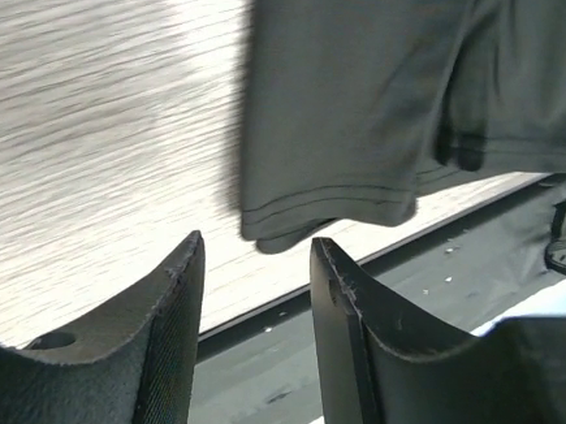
The range from the camera to the dark cloth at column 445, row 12 is 8 in.
For alignment with the dark cloth, the direction of travel is right.
